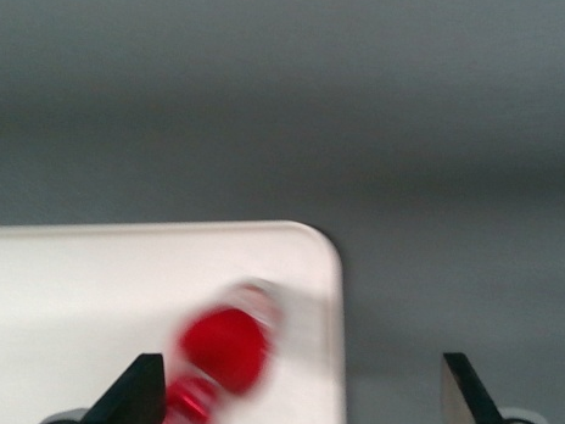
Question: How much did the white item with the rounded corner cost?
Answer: The photo can't show that.

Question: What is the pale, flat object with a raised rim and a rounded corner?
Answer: A white tray.

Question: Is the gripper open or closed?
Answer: The gripper is open.

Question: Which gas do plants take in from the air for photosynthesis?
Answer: Carbon dioxide.

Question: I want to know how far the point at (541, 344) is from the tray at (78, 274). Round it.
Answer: roughly 0.34 metres

